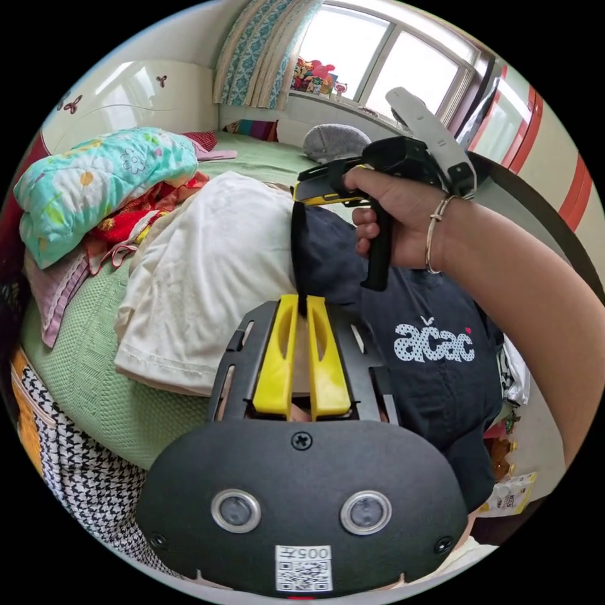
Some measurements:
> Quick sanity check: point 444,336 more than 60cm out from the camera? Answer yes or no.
no
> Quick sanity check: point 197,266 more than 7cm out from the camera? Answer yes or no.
yes
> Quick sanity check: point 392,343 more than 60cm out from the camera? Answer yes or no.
no
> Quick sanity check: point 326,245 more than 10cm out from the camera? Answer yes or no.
yes
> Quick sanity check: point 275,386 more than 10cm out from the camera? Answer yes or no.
no
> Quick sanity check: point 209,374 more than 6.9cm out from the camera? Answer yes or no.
yes
